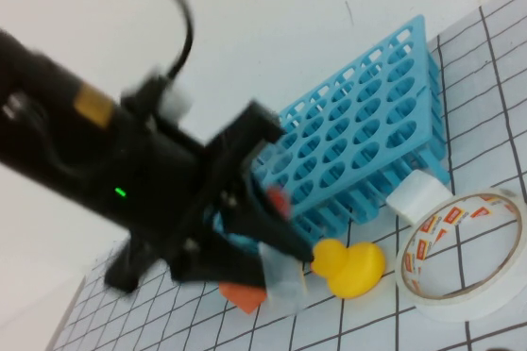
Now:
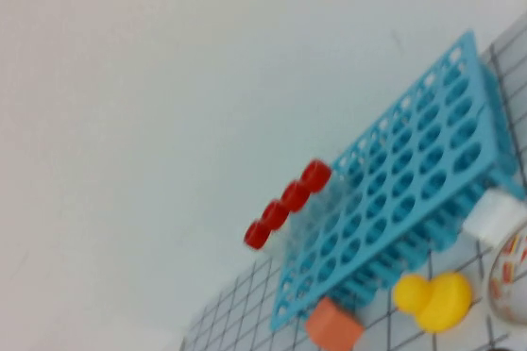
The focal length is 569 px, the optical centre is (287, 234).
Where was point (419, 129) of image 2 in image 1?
[359, 101]
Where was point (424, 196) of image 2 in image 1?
[354, 166]
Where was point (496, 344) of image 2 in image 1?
[400, 315]
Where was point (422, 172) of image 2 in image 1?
[356, 142]
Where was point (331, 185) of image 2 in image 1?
hidden
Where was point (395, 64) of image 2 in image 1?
[345, 33]
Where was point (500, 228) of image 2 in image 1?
[421, 207]
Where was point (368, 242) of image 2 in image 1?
[292, 202]
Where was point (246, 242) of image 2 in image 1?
hidden
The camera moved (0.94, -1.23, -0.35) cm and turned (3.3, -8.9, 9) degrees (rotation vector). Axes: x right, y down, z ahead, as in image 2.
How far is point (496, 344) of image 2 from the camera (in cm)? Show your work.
In image 1: (400, 315)
Lens distortion: small
Corrected for the turn = (400, 315) rotated by (-3.3, 8.9, -9) degrees = (512, 326)
Disparity in y = 326 - 344 = -18 px
Pixels from centre = 326 - 234 = 92 px
Depth = (focal length * move down - pixels from centre * move ahead) / disparity = (569 * (-1.23) - 92 * (-0.35)) / (-18) = (-699.87 - (-32.2)) / (-18) = -667.67 / (-18) = 37.1 cm
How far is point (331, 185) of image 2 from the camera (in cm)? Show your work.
In image 1: hidden, so can't triangulate
Depth ~ 54.2 cm
